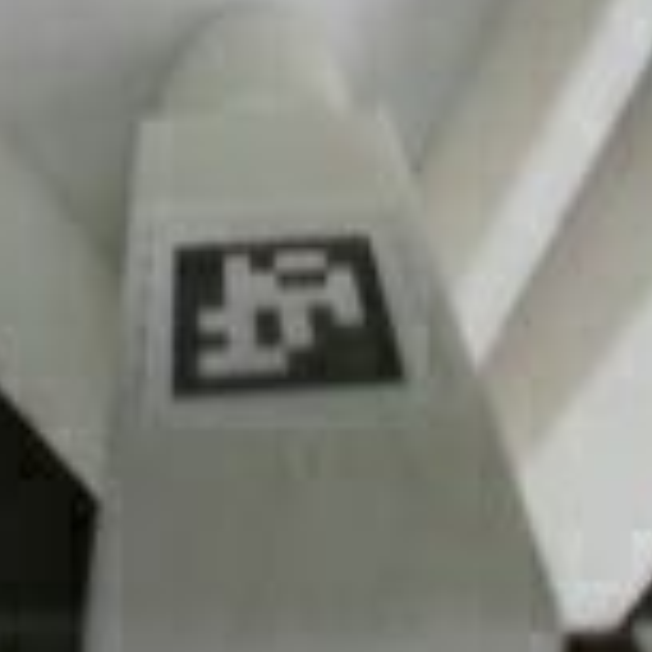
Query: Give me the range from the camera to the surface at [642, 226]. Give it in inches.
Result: 5.4 inches
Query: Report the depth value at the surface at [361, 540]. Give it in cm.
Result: 7.2 centimetres
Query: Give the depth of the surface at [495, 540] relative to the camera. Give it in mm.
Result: 73 millimetres
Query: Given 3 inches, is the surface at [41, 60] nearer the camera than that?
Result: no
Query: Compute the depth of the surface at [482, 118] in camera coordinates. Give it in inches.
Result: 5.8 inches
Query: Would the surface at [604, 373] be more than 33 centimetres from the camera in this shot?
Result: no
